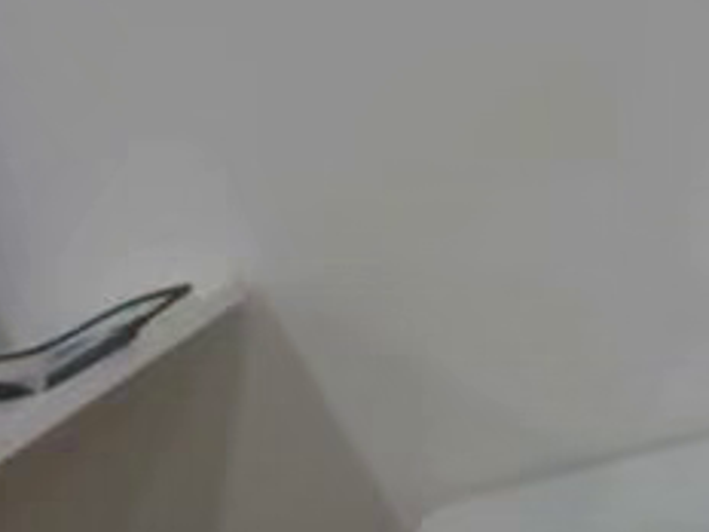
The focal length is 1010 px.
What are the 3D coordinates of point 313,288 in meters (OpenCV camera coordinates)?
(-0.027, 0.017, 0.746)

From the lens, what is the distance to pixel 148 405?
80.7 centimetres

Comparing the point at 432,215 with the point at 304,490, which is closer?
the point at 432,215

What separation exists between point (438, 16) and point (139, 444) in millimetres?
402

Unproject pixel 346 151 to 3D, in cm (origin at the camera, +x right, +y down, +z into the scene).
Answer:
(-0.2, -7.9, 71.8)

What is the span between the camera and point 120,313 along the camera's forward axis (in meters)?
0.74

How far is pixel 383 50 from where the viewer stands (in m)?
0.70

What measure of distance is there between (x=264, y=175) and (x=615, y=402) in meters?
0.30

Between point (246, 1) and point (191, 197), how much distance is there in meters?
0.14

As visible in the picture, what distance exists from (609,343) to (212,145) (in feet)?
1.03

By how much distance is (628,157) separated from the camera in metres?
0.66

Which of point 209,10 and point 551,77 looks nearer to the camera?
point 551,77

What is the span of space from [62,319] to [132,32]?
0.22 meters

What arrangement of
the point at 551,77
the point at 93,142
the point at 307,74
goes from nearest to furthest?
the point at 551,77
the point at 307,74
the point at 93,142

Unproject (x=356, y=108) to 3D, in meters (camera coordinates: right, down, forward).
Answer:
(0.004, -0.107, 0.710)

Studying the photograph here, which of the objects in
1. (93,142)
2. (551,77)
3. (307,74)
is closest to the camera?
(551,77)

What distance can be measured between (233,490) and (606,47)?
0.44 meters

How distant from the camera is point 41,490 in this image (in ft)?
2.80

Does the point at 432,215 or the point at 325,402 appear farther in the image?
the point at 325,402

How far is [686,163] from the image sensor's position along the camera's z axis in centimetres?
64.6

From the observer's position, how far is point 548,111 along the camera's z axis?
26.31 inches

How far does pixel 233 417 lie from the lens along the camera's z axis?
2.585ft

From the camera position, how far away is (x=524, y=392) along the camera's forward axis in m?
0.71
